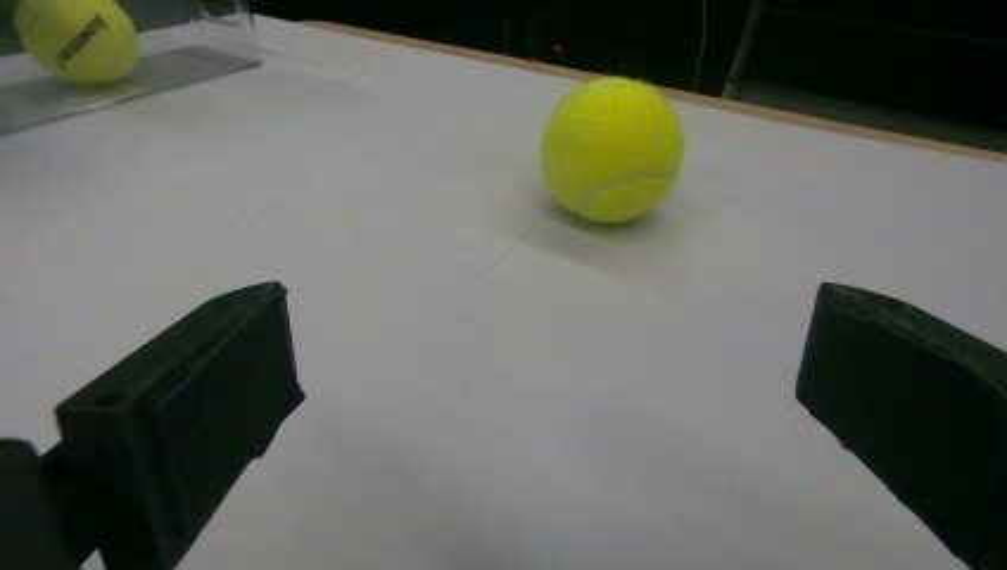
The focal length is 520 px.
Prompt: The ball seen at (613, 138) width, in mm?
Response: 60 mm

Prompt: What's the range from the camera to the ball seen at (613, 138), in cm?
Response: 21.5 cm

